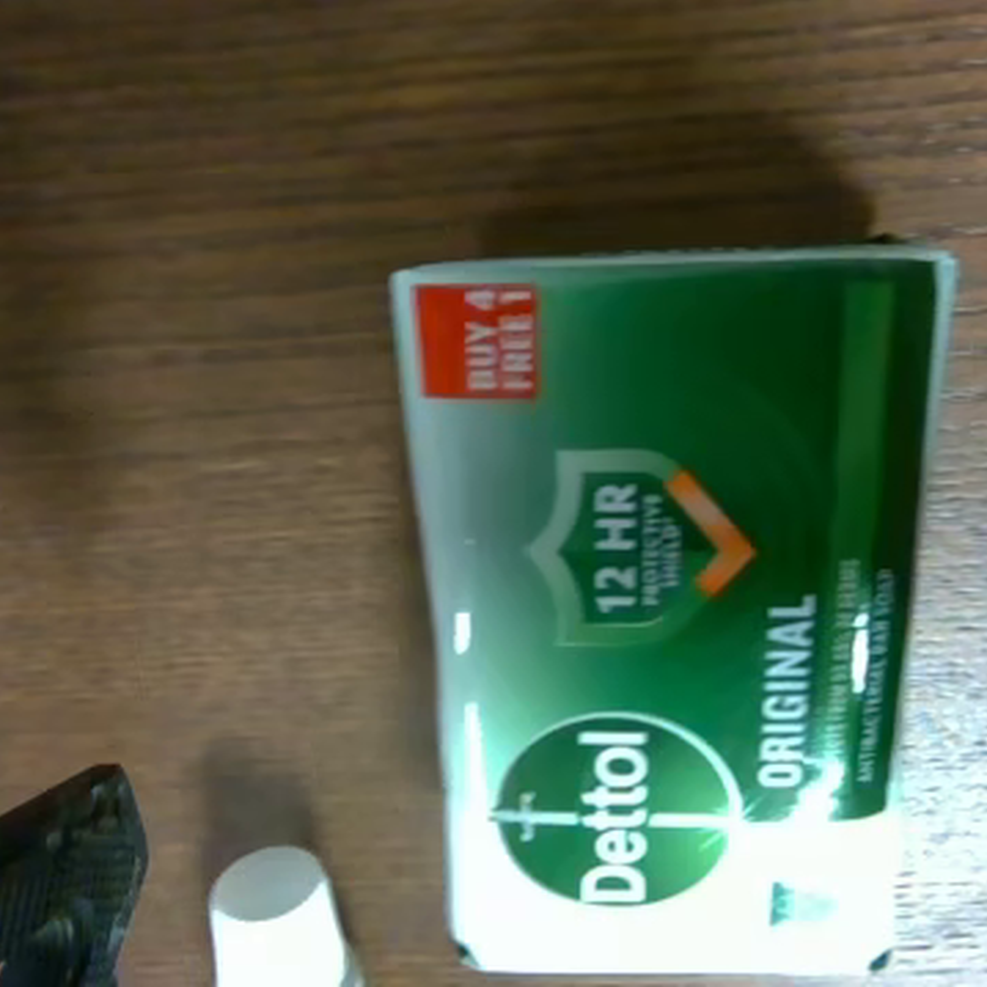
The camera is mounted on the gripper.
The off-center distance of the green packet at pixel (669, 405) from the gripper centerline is 1.0 centimetres to the right.
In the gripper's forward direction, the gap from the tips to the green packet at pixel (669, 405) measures 1.3 centimetres.
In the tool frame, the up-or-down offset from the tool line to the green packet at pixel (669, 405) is 4.2 centimetres up.
